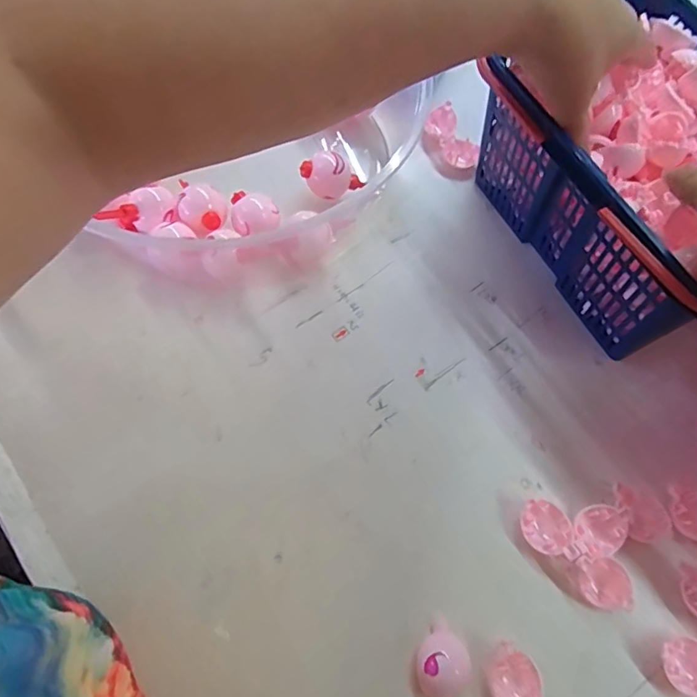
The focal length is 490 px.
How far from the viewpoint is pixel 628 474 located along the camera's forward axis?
0.307m

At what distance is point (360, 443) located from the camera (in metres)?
0.328

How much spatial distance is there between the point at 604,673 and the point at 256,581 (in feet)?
0.695

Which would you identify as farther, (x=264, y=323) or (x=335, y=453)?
(x=264, y=323)

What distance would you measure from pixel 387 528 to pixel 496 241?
0.785 feet

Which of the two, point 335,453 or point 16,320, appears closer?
point 335,453

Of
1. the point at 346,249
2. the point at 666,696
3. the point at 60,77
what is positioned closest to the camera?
the point at 60,77

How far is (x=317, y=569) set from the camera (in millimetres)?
298

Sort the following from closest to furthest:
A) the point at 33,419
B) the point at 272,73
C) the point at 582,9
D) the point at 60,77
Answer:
1. the point at 60,77
2. the point at 272,73
3. the point at 582,9
4. the point at 33,419

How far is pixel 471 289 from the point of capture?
376mm

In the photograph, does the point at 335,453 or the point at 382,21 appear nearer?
the point at 382,21

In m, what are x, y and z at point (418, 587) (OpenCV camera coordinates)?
(0.043, 0.147, 0.293)

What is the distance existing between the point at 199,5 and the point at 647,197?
0.277m

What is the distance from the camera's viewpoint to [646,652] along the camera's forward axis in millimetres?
271

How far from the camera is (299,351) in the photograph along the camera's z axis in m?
0.357

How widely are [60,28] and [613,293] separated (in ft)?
1.012

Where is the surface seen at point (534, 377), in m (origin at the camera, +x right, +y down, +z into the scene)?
(0.134, 0.021, 0.344)

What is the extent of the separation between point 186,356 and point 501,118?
0.895 feet

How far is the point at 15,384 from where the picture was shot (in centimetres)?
34.3

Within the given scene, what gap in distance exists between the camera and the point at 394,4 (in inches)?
7.76

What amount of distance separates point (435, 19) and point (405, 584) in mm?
294

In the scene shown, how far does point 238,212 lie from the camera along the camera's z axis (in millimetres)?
366

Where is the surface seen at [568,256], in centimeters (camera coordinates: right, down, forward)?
(15.9, -6.6, 34.7)
